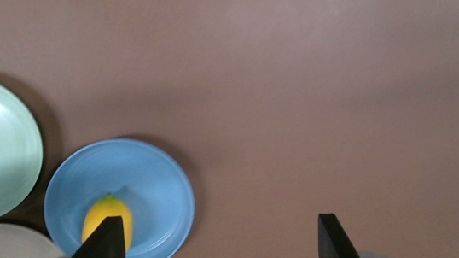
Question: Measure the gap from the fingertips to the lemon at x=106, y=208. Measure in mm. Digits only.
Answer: 324

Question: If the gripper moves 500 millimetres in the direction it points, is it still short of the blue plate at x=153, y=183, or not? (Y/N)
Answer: N

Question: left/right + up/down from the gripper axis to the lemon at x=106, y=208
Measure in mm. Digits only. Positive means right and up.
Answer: [-167, -112]

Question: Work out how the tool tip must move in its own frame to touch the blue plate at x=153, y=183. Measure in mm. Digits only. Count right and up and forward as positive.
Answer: [-115, -93, 292]

